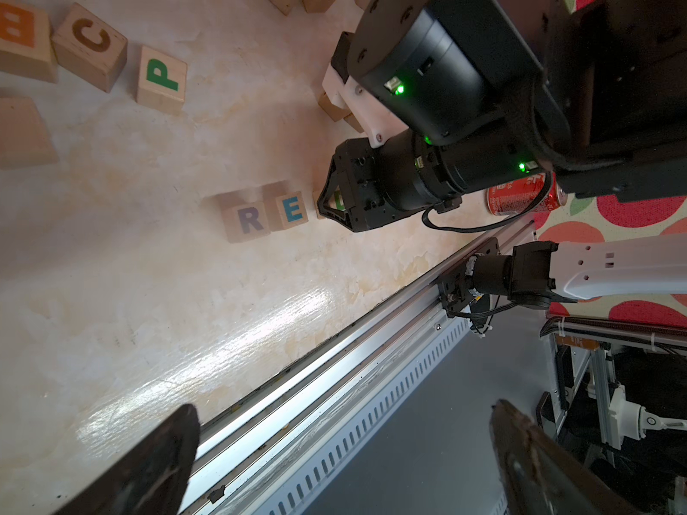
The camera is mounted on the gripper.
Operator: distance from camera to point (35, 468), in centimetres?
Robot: Its depth is about 18.7 centimetres.
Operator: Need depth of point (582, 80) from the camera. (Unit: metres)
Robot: Close to 0.134 metres.
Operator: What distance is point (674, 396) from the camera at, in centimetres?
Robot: That's 102.5 centimetres.
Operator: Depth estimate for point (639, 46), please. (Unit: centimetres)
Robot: Maybe 11.8 centimetres.
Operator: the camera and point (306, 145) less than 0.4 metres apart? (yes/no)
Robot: Yes.
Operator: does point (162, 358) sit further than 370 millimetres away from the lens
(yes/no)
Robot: No.
